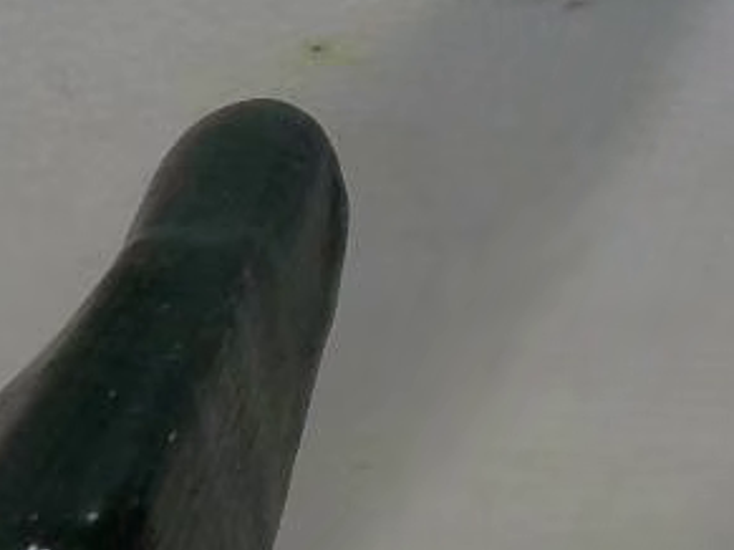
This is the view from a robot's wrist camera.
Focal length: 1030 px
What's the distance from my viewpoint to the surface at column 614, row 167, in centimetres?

~36.3 centimetres.

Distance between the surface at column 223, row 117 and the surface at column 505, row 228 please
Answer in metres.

~0.291 metres.

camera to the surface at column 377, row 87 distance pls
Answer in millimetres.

~329 millimetres.

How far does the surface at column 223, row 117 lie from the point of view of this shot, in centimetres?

~10.1 centimetres.

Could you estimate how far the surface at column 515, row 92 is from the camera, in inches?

~13.1 inches.

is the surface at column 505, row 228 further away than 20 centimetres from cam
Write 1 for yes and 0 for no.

1

